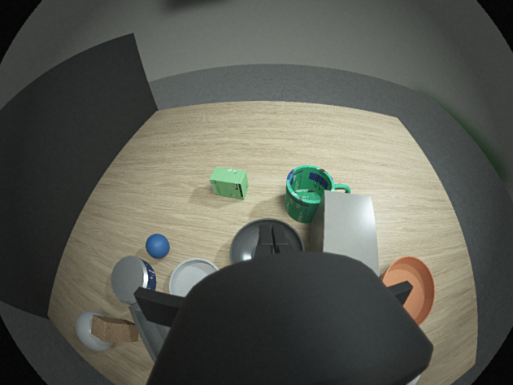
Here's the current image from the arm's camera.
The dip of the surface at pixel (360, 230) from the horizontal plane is 0°.
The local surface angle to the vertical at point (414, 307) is 90°.
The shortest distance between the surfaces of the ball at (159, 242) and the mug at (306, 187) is 0.21m.
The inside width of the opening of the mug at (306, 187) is 0.07m.
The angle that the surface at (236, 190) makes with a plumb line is 0°.
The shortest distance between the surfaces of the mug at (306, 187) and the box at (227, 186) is 0.07m.
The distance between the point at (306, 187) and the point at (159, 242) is 0.27m.
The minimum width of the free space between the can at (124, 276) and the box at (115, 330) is 0.03m.
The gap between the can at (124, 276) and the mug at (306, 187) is 0.25m.
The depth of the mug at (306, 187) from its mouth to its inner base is 0.06m.
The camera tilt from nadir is 38°.
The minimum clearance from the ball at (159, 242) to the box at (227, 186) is 0.12m.
